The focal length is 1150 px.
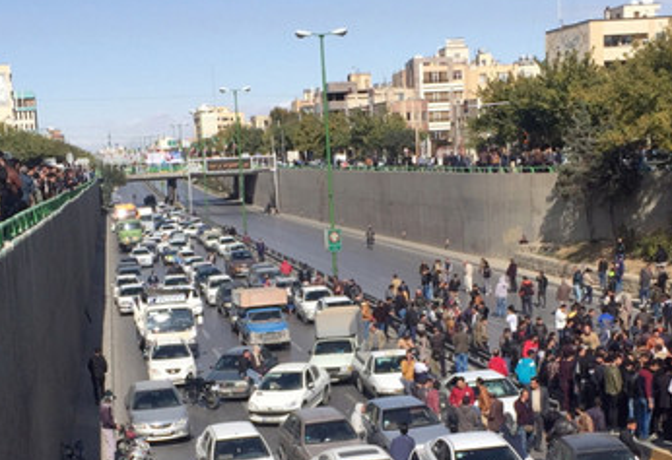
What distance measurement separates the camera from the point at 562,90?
7006 cm

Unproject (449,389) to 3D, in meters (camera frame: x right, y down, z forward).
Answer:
(2.31, 3.24, 23.12)

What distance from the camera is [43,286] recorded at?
898 inches

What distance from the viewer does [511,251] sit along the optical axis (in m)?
57.2

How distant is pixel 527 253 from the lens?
5416 centimetres

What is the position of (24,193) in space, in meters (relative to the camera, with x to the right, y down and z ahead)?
(-7.16, -0.83, 26.42)

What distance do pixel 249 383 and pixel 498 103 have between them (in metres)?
51.0

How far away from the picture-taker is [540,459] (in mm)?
20513

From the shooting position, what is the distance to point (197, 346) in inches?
1338

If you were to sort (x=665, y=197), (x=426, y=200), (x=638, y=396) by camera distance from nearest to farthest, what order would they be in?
(x=638, y=396) → (x=665, y=197) → (x=426, y=200)

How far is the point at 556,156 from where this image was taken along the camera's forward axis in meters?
58.9

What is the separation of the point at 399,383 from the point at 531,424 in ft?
17.6

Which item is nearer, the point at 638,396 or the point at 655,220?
the point at 638,396

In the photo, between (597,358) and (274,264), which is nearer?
(597,358)

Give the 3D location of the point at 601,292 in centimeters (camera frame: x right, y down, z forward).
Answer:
(857, 203, 3700)

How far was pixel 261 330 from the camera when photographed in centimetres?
3381

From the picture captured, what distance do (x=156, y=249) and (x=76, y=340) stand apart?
1383 inches

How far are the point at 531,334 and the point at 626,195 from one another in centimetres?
2424

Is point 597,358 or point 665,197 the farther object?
point 665,197

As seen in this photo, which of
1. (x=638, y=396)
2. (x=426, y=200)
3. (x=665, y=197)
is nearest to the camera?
(x=638, y=396)

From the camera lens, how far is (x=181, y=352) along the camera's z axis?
29920 millimetres

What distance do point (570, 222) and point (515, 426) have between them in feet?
106

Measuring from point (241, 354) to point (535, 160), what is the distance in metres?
34.0
